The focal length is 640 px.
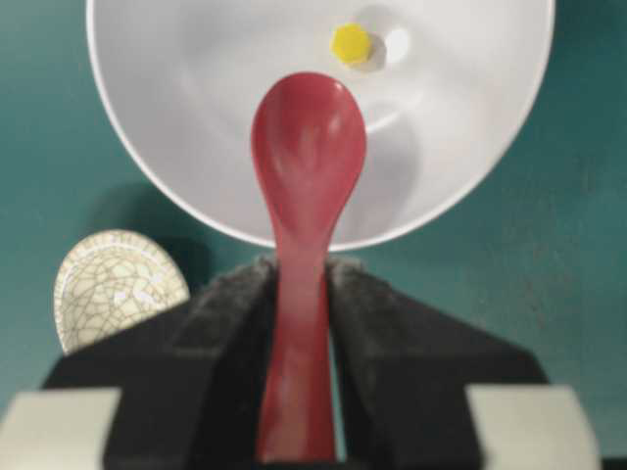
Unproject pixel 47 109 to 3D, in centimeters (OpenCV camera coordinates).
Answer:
(-12.0, -6.2, 29.1)

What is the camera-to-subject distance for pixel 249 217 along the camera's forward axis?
223mm

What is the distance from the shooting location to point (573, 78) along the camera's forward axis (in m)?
0.258

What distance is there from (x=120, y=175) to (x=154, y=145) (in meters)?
0.078

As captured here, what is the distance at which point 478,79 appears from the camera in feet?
0.742

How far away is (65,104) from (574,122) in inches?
8.75

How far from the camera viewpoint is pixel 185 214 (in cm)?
29.0

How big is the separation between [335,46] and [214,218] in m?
0.085

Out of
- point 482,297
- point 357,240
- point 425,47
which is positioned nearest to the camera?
point 357,240

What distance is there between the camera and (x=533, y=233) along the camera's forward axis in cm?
27.0

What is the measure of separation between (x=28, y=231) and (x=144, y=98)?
0.118 m

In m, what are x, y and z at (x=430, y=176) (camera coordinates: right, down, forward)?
(0.043, -0.024, 0.225)

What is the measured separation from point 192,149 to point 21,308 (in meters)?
0.143

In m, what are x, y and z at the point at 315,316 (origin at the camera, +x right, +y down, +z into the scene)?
(0.002, 0.018, 0.157)

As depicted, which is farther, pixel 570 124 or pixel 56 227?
pixel 56 227

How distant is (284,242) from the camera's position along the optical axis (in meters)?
0.167

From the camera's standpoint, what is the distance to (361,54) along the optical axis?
9.63 inches

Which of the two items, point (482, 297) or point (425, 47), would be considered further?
point (482, 297)

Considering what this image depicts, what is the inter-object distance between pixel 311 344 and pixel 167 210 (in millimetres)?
157

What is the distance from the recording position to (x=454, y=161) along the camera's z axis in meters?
0.220

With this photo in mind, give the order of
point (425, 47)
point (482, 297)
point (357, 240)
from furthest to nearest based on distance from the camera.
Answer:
point (482, 297) → point (425, 47) → point (357, 240)

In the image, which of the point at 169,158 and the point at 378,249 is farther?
the point at 378,249

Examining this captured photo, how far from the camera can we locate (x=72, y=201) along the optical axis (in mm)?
298
